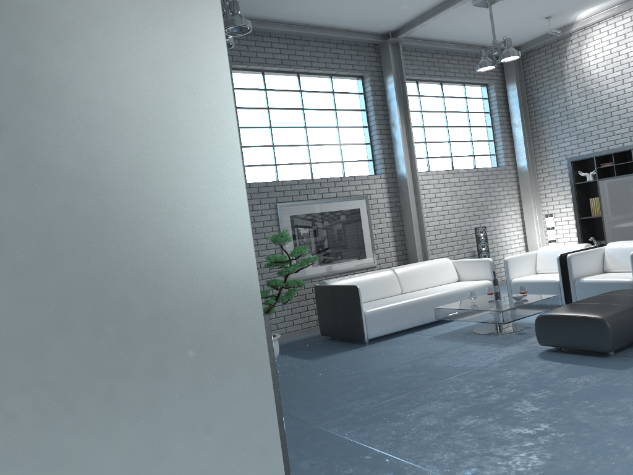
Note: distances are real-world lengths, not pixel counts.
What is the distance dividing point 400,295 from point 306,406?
9.78 feet

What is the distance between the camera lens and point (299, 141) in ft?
24.5

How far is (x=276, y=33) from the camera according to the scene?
23.5 ft

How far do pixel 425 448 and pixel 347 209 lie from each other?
15.8 feet

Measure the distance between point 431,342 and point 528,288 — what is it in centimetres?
178

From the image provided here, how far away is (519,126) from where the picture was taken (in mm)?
9415

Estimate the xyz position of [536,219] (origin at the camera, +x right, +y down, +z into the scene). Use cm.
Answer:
(384, -32, 955)

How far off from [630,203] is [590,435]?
5.92 meters

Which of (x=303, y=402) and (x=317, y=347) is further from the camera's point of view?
(x=317, y=347)

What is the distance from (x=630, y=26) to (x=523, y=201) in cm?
305

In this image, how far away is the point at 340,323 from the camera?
6212 mm

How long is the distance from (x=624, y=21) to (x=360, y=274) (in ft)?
18.3

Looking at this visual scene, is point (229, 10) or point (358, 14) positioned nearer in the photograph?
point (229, 10)

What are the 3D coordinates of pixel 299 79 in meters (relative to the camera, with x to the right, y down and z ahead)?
(-0.23, -2.17, 7.54)

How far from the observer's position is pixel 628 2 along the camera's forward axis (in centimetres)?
784

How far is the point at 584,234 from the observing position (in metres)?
8.46

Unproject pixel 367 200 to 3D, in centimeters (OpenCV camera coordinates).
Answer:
(72, -52, 778)

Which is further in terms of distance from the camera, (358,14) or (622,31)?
(622,31)

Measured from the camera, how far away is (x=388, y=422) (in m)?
3.49

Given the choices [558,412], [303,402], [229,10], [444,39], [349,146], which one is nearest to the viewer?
[558,412]

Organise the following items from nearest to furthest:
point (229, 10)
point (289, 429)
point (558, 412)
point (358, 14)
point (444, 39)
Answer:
point (558, 412) < point (289, 429) < point (229, 10) < point (358, 14) < point (444, 39)

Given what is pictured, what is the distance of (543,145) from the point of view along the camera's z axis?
31.0ft

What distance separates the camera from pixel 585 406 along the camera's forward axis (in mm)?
3308
